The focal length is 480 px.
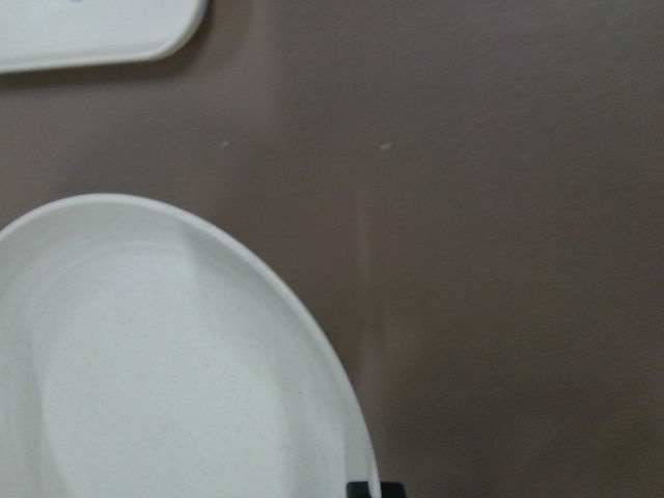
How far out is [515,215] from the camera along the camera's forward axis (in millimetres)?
191

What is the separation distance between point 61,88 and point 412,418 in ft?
0.808

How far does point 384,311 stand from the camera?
0.705 feet

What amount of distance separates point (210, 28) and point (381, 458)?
0.216 metres

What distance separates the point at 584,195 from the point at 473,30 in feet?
0.252

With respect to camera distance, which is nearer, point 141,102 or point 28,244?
point 28,244

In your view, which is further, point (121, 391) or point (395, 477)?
point (395, 477)

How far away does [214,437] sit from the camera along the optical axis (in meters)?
0.187

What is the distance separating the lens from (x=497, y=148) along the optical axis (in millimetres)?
190

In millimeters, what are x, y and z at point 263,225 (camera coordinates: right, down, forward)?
(-34, -10, 229)

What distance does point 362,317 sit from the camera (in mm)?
219

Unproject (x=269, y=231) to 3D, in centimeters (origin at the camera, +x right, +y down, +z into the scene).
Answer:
(-3.0, -0.7, 22.8)

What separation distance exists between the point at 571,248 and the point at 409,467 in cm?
12.1

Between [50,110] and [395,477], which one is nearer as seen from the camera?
[395,477]

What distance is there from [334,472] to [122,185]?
177mm

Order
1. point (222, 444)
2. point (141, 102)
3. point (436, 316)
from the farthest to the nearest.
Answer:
point (141, 102), point (436, 316), point (222, 444)

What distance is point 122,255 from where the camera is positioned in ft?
0.613

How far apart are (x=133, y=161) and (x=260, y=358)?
133 millimetres

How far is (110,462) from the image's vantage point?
202mm

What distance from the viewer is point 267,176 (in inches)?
8.84

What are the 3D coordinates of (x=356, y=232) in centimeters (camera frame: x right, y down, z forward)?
(1.0, -0.6, 21.4)

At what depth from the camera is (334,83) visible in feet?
0.683

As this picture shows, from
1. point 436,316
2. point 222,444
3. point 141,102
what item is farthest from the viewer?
point 141,102
